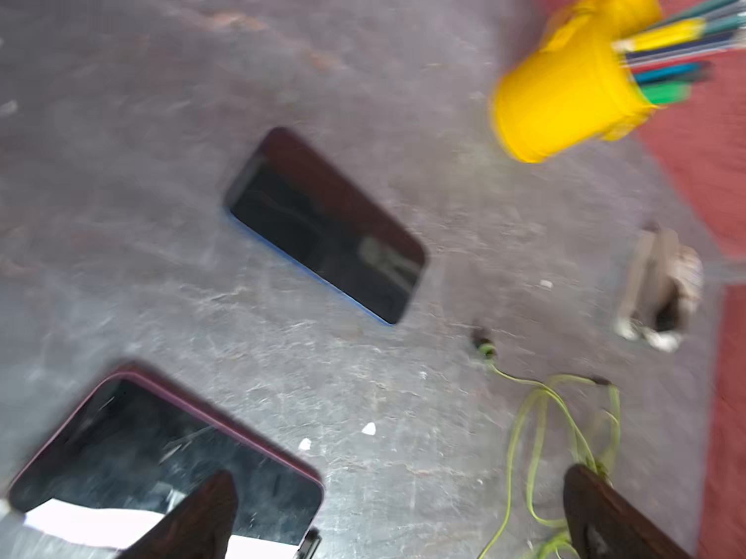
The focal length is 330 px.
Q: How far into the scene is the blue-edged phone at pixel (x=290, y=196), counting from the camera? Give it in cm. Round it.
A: 22 cm
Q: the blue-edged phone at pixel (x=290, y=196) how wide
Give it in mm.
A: 68 mm
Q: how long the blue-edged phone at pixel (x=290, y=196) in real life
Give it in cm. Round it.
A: 14 cm
